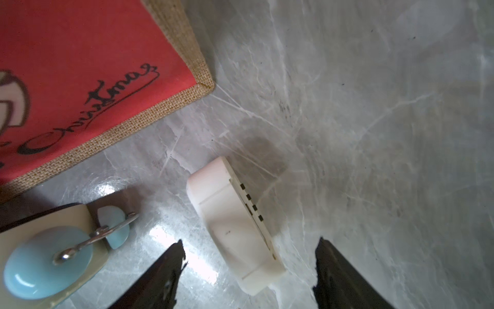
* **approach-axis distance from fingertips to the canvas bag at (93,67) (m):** 0.036
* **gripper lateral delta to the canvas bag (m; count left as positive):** 0.080
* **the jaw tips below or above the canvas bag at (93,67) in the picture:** below
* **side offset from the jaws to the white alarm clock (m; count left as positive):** 0.009
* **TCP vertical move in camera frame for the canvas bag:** up
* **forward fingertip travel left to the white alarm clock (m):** 0.018
